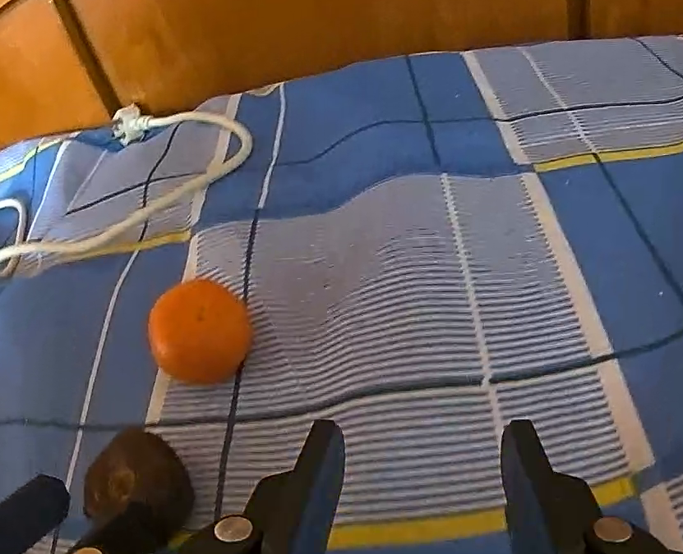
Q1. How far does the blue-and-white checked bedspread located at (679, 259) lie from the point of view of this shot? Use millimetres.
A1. Roughly 160 mm.

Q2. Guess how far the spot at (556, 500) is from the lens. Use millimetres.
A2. Roughly 78 mm.

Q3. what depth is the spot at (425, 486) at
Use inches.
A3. Roughly 5.4 in.

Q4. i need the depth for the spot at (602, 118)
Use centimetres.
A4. Roughly 23.2 cm.

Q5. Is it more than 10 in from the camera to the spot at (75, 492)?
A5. No.

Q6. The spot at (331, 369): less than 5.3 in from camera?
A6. No.

